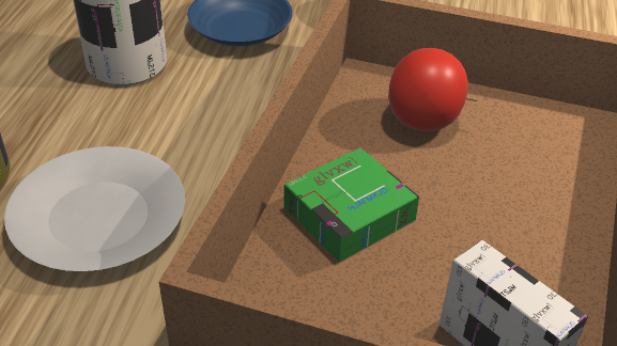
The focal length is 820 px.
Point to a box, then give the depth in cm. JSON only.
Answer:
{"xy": [509, 313], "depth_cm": 52.1}

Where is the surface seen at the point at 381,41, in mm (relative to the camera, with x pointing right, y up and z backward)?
(72, 130, -813)

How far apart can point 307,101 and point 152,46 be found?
0.170 m

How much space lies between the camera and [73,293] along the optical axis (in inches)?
23.90

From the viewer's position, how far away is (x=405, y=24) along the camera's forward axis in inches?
31.17

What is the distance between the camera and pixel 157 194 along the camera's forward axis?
2.211 feet

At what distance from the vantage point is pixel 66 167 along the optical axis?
69.2cm

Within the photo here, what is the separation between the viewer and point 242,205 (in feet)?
2.006

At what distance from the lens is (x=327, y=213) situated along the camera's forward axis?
63.2 cm

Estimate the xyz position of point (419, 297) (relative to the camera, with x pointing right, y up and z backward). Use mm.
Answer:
(83, -93, -608)

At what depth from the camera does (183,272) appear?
1.728 feet

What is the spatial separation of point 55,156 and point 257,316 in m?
0.305

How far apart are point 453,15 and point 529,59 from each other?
3.24 inches

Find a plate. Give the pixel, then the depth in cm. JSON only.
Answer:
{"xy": [94, 208], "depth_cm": 66.8}

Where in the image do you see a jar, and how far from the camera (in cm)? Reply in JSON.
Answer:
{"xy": [117, 4], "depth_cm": 73.6}

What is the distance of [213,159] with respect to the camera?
723 mm
